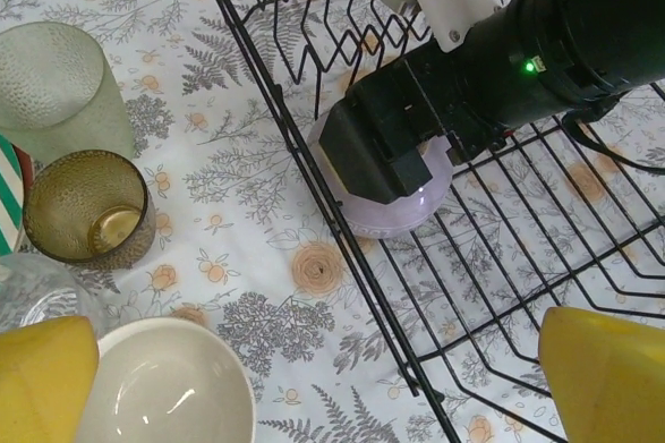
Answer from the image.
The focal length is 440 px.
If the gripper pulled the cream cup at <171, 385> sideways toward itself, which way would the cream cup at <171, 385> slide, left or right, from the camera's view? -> Right
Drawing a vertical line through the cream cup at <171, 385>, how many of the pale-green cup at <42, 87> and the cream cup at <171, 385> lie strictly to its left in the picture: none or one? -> One
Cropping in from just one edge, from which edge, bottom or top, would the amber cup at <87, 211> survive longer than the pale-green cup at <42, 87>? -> Top
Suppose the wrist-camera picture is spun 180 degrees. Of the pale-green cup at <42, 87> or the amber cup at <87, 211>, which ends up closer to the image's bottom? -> The pale-green cup
